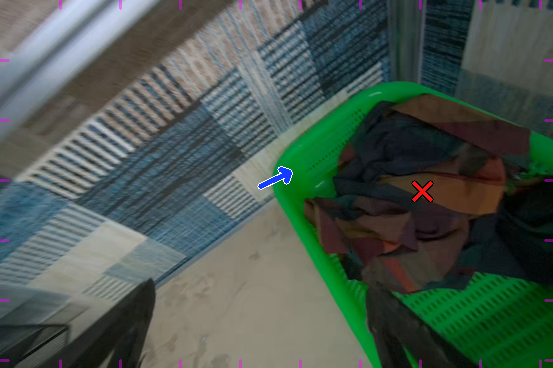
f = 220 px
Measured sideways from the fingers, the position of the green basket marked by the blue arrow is 5.2cm to the right.
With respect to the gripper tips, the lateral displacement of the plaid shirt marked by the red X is 20.7cm to the right.
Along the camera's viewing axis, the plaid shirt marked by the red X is 27.2cm out.
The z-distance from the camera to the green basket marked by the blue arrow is 36.6cm.
